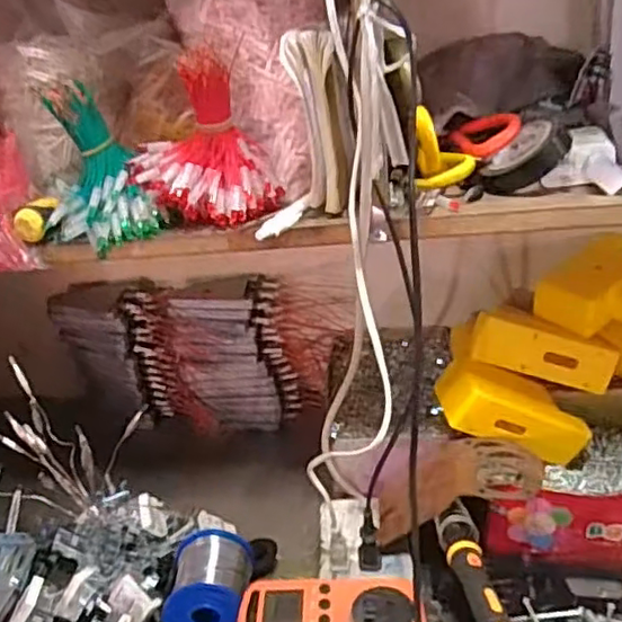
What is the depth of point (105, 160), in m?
0.50
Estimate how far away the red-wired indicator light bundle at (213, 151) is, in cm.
52.1
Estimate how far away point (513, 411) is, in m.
0.60
